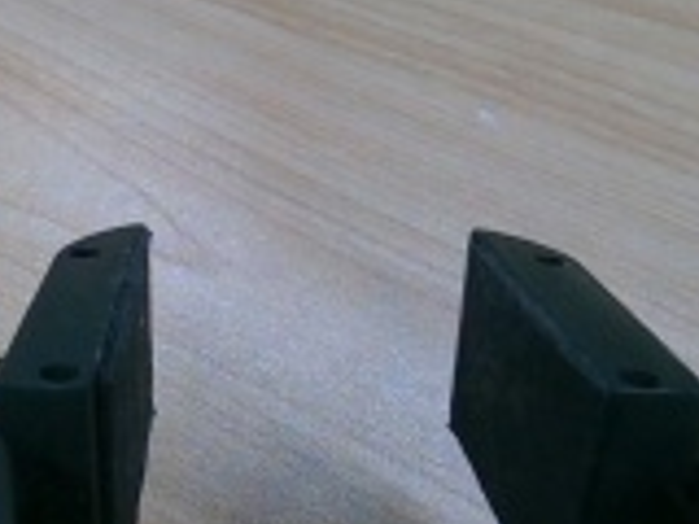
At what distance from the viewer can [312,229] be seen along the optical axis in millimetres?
148

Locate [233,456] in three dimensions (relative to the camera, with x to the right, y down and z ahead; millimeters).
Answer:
(-16, 26, 127)

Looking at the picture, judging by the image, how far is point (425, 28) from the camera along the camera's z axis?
6.82 inches

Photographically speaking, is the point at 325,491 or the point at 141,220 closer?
the point at 325,491

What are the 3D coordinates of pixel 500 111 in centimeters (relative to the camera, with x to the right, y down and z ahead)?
(2.4, -2.5, 16.3)

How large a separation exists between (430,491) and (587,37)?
9.0 cm

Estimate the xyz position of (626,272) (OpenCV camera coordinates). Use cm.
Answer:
(4.1, 0.2, 14.7)

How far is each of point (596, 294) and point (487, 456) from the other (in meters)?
0.020

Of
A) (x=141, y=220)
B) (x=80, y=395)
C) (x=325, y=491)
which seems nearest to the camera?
(x=80, y=395)

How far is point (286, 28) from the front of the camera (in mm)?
171

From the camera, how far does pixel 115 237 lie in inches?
3.82

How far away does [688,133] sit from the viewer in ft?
0.534

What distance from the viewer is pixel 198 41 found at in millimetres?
169

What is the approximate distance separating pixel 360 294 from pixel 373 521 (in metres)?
0.034

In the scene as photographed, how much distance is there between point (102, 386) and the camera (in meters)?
0.075

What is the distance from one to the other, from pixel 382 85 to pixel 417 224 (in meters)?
0.029

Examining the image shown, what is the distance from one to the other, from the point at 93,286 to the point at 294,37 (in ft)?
0.312

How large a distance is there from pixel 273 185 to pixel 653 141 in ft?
0.204

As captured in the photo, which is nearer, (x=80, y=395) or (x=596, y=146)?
(x=80, y=395)

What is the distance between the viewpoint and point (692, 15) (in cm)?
17.8

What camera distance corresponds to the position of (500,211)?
0.152m

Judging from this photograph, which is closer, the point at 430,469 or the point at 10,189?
the point at 430,469

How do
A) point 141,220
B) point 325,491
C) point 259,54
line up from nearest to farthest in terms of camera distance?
1. point 325,491
2. point 141,220
3. point 259,54
